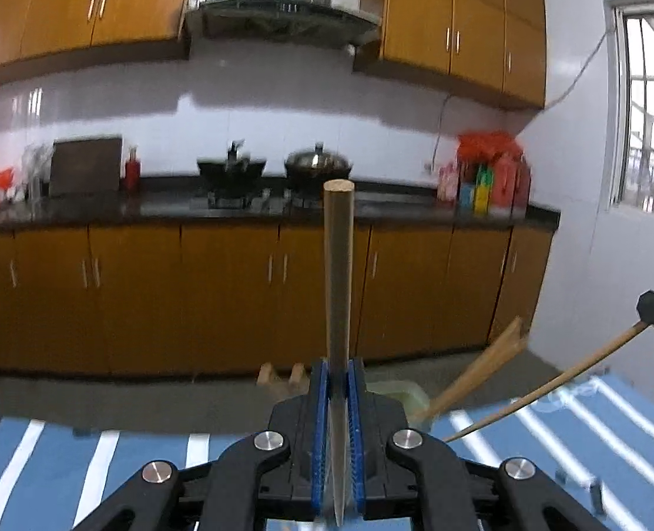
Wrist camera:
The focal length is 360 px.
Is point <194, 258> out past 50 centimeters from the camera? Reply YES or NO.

YES

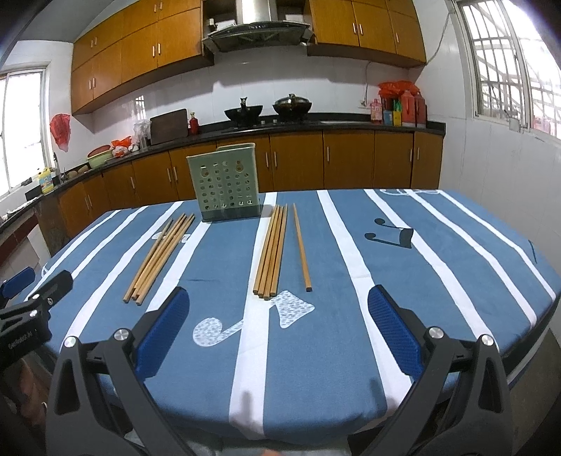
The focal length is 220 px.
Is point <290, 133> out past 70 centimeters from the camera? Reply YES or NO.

YES

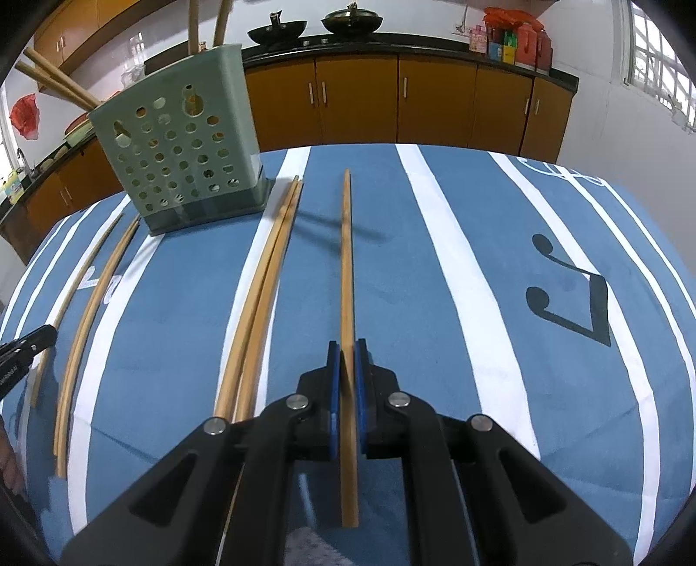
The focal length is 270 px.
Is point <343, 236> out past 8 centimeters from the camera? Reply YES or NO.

YES

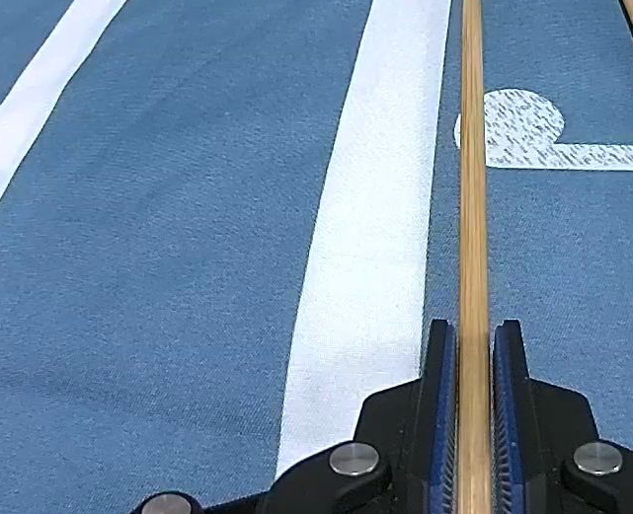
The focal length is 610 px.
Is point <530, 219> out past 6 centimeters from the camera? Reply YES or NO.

YES

